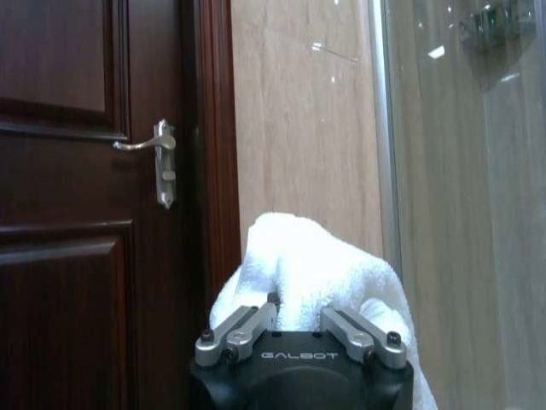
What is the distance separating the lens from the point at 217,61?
1.976ft

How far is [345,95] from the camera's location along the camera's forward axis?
826mm

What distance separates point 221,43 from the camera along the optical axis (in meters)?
0.609

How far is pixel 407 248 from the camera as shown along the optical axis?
0.848 metres

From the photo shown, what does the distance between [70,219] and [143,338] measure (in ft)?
0.778

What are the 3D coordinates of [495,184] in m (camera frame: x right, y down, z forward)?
(0.525, -0.042, 0.662)

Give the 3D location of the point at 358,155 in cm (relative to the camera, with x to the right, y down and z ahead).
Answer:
(25.0, -11.8, 83.9)

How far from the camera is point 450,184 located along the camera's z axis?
0.751 meters

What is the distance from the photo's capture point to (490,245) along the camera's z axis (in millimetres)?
671

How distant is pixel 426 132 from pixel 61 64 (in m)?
0.904

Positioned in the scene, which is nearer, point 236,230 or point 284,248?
point 284,248

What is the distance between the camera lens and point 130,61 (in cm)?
61.9

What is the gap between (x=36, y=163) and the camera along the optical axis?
0.530 metres

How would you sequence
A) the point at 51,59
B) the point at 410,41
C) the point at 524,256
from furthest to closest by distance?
the point at 410,41 → the point at 524,256 → the point at 51,59

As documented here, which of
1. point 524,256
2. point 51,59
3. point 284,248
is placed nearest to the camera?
point 284,248

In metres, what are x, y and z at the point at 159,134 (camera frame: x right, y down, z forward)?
(-0.264, -0.125, 0.638)

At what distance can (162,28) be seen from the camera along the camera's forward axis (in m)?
0.655

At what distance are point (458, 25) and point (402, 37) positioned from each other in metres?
0.170

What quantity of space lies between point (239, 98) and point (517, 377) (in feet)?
2.600

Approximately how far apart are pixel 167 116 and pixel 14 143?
276mm

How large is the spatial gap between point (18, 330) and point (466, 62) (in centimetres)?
108.2

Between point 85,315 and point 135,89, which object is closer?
point 85,315
